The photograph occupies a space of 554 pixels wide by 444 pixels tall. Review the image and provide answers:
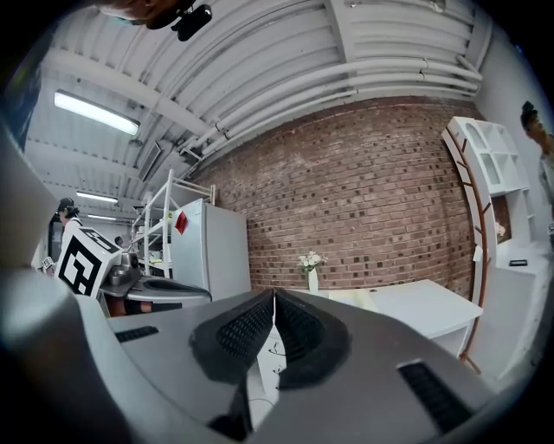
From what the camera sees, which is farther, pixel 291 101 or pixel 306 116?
pixel 306 116

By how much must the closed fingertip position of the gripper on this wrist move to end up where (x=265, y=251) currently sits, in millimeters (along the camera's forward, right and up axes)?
(1150, -102, -225)

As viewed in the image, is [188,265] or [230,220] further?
[230,220]

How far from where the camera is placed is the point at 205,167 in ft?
6.272

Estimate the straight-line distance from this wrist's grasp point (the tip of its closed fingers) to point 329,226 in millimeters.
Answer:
1014

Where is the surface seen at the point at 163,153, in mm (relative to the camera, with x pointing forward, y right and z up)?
(1463, -1710, 1050)

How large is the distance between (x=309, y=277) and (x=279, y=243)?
40.6cm

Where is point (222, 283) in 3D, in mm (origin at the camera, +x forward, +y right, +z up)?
(916, -413, -460)

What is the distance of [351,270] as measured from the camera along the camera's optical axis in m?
0.908

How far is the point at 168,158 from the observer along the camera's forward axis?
153.2 cm

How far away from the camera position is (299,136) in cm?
121.1

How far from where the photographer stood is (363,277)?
85.9 cm

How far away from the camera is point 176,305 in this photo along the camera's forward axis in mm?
122

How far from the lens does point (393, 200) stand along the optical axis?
80.6 centimetres

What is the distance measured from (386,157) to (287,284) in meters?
1.406

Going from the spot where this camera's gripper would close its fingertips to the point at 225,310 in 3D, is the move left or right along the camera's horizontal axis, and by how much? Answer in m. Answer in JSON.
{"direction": "left", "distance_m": 0.023}

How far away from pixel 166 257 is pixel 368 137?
2.139 metres

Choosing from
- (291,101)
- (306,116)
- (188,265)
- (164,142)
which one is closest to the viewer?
(188,265)

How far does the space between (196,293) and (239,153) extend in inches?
70.84

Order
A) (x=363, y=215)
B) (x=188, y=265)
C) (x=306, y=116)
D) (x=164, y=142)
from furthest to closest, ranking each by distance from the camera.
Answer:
(x=164, y=142) > (x=306, y=116) > (x=363, y=215) > (x=188, y=265)

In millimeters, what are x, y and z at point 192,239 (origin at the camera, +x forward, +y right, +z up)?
(839, -600, -117)

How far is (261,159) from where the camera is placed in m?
1.389

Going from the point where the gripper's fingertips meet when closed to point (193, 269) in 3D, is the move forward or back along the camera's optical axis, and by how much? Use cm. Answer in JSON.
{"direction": "forward", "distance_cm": 70.7}

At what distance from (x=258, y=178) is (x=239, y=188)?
0.280 metres

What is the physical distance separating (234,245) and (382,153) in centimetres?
151.7

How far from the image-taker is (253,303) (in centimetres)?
8.1

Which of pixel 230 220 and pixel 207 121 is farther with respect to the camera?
pixel 207 121
